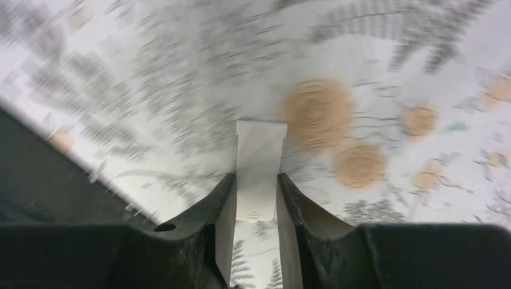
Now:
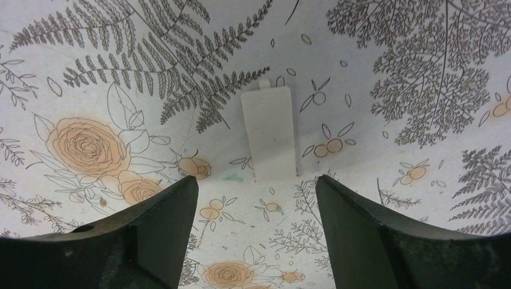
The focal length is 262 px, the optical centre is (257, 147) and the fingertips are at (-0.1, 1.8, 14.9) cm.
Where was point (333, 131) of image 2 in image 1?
out of view
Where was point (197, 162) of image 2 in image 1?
[424, 114]
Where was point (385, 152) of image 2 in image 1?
out of view
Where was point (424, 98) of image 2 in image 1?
out of view
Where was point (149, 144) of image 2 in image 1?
[375, 100]
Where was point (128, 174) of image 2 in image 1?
[345, 142]
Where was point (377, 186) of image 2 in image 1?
out of view
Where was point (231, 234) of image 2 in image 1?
[443, 208]
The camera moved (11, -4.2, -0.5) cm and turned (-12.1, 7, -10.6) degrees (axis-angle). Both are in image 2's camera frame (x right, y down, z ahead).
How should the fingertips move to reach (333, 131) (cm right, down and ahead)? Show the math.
In image 1: out of view, so can't triangulate
Depth by eye ≈ 14.1 cm
Right of the camera = (x - centre x) · depth / focal length = (333 - 257) · 14.1 / 262 = 4.1 cm
Down from the camera = (y - centre y) · depth / focal length = (131 - 147) · 14.1 / 262 = -0.9 cm
From the fingertips = (right, down, depth) - fingertips = (4.1, -0.9, 14.1) - (-0.1, 1.8, 14.9) = (4.2, -2.7, -0.8) cm
Between the fingers? no
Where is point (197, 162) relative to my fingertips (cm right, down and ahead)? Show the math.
In image 1: (424, 114)
Lens distortion: small
Corrected for the turn = (424, 114) rotated by (12.1, -7, 10.6) degrees = (395, 88)
Parallax in x = 395 - 197 = 198 px
Pixels from centre = 395 - 257 = 138 px
Depth = (focal length · move right - pixels from centre · move ahead) / parallax = (262 · 11 - 138 · (-0.5)) / 198 = (2882 - (-69)) / 198 = 2951 / 198 = 14.9 cm
Right of the camera = (x - centre x) · depth / focal length = (197 - 257) · 14.9 / 262 = -3.4 cm
Down from the camera = (y - centre y) · depth / focal length = (162 - 147) · 14.9 / 262 = 0.9 cm
From the fingertips = (right, down, depth) - fingertips = (-3.4, 0.9, 14.9) - (-0.1, 1.8, 14.9) = (-3.3, -0.9, 0.0) cm
Between the fingers? maybe
